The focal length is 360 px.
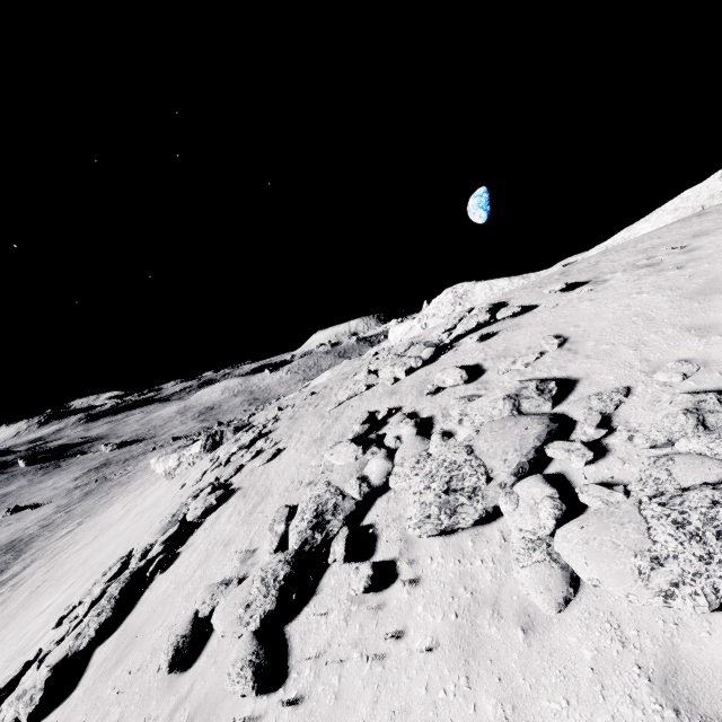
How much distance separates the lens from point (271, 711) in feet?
16.9

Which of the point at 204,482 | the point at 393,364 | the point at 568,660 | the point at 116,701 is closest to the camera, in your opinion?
the point at 568,660

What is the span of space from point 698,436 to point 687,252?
691cm

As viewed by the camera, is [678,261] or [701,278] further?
[678,261]

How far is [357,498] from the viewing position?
25.1 feet

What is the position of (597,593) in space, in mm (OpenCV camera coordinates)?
(2624, 2586, 4008)

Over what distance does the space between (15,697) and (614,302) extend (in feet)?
55.0

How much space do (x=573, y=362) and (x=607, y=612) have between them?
4842mm

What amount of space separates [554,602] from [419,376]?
838 centimetres

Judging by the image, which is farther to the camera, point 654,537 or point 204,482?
point 204,482

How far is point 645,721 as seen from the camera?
3090 millimetres

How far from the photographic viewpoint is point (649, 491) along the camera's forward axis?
4.37 metres

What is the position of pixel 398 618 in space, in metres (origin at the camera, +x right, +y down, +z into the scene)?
(0.54, 3.67, 5.14)

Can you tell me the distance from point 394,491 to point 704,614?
488 centimetres

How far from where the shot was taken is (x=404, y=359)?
13422 millimetres

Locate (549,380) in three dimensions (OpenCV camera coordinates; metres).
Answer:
(3.89, 0.41, 7.43)

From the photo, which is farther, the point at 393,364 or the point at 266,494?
the point at 393,364

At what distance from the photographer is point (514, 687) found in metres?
3.77

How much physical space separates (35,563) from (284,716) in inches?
1446

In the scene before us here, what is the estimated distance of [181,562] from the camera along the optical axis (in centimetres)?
1066

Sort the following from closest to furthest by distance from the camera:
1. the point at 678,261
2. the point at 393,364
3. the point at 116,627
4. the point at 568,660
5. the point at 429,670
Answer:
the point at 568,660 → the point at 429,670 → the point at 678,261 → the point at 116,627 → the point at 393,364

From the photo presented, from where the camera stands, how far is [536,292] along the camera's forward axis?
1364 centimetres

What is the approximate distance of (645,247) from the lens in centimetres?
1120
